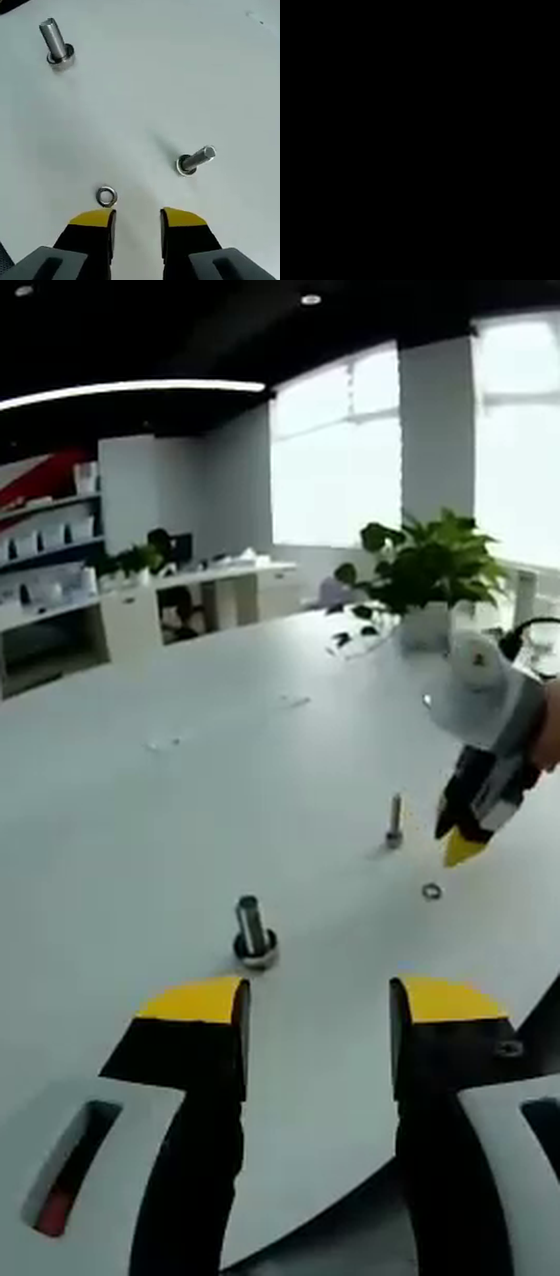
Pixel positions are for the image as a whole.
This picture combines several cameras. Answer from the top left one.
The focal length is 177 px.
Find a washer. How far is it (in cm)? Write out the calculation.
Pixel: (106, 197)
Edge pixels: (95, 196), (117, 196)
Apparent size = 117 − 95 = 22 px
Real size ≈ 1.9 cm
Depth = focal length × real size ÷ apparent size = 177 × 1.9 ÷ 22 = 15.3 cm
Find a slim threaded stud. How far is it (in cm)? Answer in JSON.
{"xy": [195, 159], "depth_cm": 11.7}
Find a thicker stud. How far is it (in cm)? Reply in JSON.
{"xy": [53, 40], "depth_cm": 15.4}
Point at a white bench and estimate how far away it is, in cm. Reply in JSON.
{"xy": [200, 56], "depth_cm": 20.1}
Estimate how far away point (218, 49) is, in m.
0.209
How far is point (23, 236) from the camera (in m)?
0.131
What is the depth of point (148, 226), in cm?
13.8
